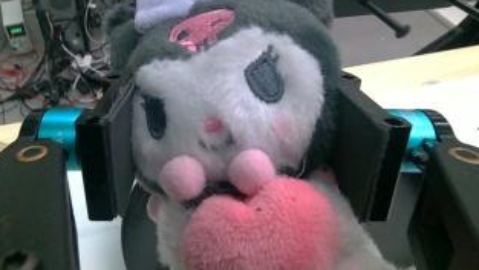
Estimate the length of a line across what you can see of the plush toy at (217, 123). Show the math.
True size ≈ 5.6 cm
Edge pixels: (132, 143), (334, 98)
Apparent size = √((334 - 132)² + (143 - 98)²) = 207 px
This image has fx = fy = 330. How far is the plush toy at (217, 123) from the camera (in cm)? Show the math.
Distance = focal length · true size / apparent size = 330 · 5.6 / 207 = 8.9 cm
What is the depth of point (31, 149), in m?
0.072
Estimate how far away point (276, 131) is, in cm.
8.5
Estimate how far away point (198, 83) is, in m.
0.086
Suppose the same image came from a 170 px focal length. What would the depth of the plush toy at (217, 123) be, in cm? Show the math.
Distance = focal length · true size / apparent size = 170 · 5.6 / 207 = 4.6 cm
